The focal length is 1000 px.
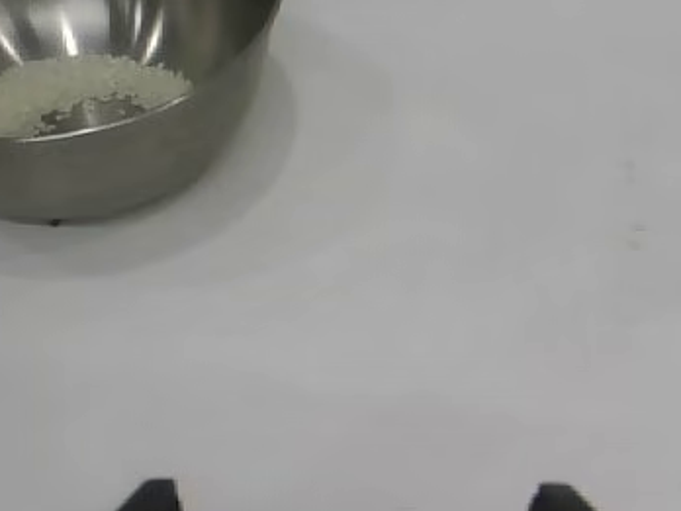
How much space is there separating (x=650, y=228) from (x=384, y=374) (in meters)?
0.152

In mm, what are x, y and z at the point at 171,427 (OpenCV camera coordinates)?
(-67, 68, 396)

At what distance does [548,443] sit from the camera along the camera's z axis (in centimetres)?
38.9

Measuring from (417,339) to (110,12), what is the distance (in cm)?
26.2

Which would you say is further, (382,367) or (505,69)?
(505,69)

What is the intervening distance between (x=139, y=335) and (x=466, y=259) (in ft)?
0.489

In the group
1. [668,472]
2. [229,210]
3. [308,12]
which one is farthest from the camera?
[308,12]

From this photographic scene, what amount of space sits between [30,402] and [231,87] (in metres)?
0.156

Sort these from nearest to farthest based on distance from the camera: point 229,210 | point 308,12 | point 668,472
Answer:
point 668,472 → point 229,210 → point 308,12

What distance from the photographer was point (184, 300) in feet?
1.448

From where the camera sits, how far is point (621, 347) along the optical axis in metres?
0.421

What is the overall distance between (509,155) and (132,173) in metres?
0.188

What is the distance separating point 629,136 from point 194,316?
9.46 inches

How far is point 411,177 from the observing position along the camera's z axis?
0.494m

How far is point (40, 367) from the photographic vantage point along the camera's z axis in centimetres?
41.7

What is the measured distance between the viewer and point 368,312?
0.435 metres

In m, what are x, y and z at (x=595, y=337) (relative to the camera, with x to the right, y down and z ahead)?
(0.109, 0.035, 0.424)

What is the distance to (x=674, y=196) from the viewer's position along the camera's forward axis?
1.581 ft

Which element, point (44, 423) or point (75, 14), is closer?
point (44, 423)

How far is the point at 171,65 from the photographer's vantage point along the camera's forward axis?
0.544 metres

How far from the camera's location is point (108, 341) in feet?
1.396

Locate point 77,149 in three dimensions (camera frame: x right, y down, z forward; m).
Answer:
(-0.105, -0.042, 0.405)
